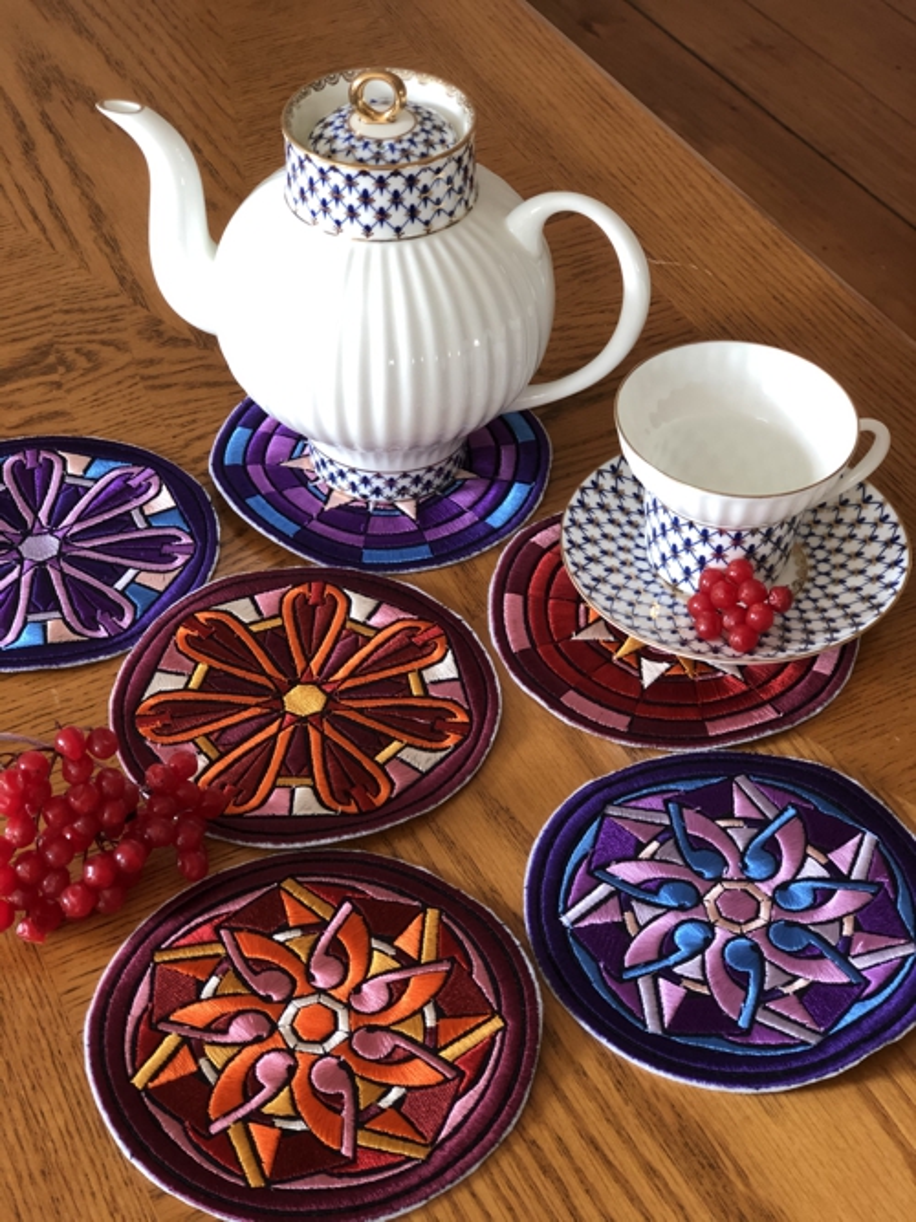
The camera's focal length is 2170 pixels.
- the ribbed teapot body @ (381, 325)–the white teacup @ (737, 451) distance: 15.4 centimetres.
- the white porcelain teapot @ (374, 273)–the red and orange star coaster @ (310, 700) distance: 16.4 centimetres.
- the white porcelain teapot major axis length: 22.1 centimetres.
